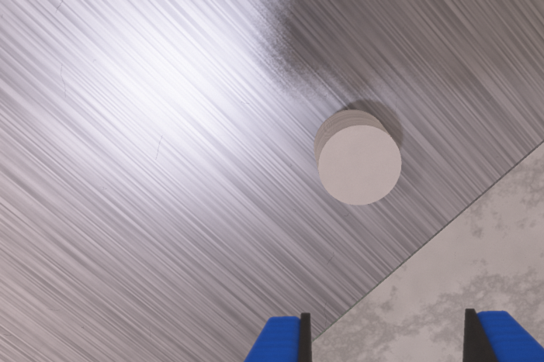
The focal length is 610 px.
**Question:** alignment move for the surface at column 40, row 68? (in inches) Round it. Answer in JSON. Positive means right and up.
**Answer:** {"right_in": -5, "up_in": 1}

**Question:** Is the surface at column 71, row 326 leftwards compared to the claw? Answer in JSON.
**Answer:** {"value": true}

**Question:** Is the cylinder located at column 356, row 157 still farther away than 2.3 inches along the line the tool tip is pointing? Answer in JSON.
**Answer:** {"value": true}

**Question:** What's the camera depth reading for the surface at column 71, row 326? (in inches) Round it. Answer in JSON.
**Answer:** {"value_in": 11}

**Question:** What forward advance puts the fingertips level with the surface at column 40, row 68? (in inches) Round it. Answer in JSON.
**Answer:** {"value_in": 6}

